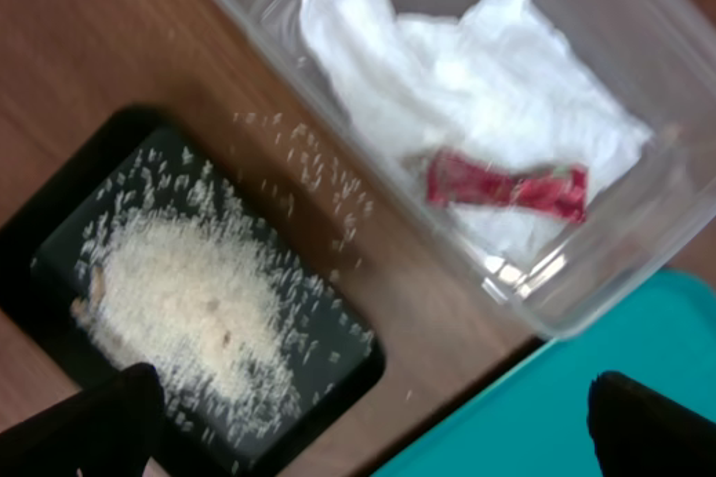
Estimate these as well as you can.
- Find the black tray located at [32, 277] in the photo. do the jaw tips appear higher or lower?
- lower
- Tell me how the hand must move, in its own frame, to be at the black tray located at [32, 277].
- left: 28.1 centimetres, then down: 12.2 centimetres, then forward: 23.6 centimetres
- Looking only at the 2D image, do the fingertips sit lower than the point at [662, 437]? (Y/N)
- N
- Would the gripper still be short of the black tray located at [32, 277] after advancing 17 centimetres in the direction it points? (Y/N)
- Y
